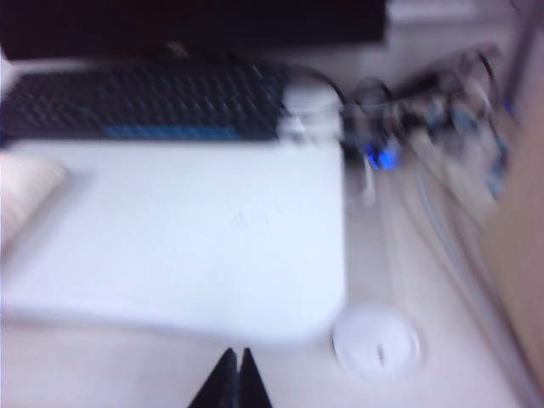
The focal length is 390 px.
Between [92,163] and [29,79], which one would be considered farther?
[29,79]

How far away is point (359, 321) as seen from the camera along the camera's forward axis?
0.336 metres

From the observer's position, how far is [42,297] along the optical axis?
1.051 ft

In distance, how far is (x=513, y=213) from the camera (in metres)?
0.314

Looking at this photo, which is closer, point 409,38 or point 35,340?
point 35,340

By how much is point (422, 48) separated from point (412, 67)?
0.030 m

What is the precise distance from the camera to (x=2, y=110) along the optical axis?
57.3 centimetres

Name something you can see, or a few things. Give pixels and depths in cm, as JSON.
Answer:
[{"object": "round white disc", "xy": [376, 344], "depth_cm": 32.0}, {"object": "cloth", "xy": [25, 200], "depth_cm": 39.5}]

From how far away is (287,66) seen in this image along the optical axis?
0.560 meters

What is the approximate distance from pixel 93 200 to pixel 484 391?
401 millimetres

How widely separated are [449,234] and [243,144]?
0.846 ft

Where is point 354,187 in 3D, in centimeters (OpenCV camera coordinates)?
(9.6, -1.9, 47.9)

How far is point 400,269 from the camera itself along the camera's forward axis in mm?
379

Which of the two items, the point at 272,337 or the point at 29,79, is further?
the point at 29,79

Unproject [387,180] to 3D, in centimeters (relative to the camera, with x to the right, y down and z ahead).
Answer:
(14.0, -2.8, 49.0)

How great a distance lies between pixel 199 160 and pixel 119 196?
10.0 cm

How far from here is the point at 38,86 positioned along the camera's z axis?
59.2 centimetres

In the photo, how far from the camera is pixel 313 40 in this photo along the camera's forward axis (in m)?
0.484
